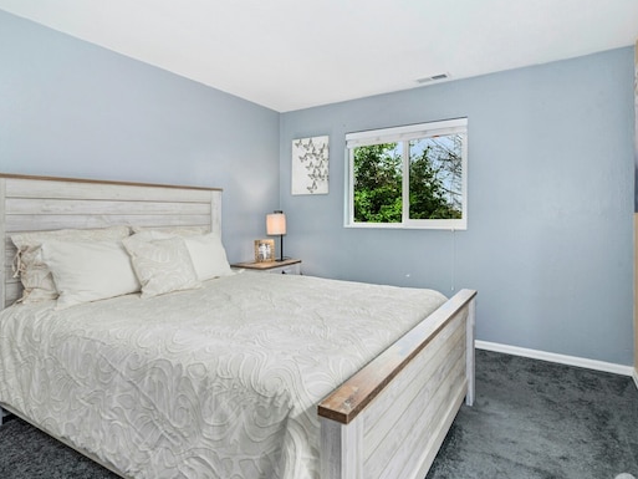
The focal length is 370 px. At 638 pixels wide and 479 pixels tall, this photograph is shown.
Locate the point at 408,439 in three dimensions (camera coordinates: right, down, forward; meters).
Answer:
(0.36, 0.80, 1.47)

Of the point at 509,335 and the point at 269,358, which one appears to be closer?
the point at 269,358

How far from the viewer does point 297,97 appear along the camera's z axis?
12.9 ft

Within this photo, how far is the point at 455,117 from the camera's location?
134 inches

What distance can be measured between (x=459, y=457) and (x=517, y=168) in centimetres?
236

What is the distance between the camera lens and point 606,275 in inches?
111

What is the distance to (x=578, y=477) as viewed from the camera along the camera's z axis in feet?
5.51

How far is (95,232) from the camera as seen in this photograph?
255 cm

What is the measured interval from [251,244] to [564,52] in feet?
10.9

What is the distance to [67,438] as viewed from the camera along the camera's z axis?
5.71ft

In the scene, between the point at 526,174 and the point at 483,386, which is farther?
the point at 526,174

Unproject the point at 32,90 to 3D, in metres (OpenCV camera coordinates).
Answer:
(-1.83, -0.96, 2.43)

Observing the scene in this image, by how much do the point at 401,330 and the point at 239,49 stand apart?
92.5 inches

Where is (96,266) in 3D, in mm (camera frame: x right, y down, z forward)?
(-1291, 159, 2194)

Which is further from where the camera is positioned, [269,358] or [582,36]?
[582,36]

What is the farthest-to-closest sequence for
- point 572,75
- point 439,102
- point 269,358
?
point 439,102
point 572,75
point 269,358

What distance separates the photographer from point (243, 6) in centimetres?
222

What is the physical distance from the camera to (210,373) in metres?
1.29

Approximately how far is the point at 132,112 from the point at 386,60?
81.1 inches

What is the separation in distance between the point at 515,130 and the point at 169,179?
3.02m

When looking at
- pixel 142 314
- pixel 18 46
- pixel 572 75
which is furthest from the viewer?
pixel 572 75

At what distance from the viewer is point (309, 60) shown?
296 cm

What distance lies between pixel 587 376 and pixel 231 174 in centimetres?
356
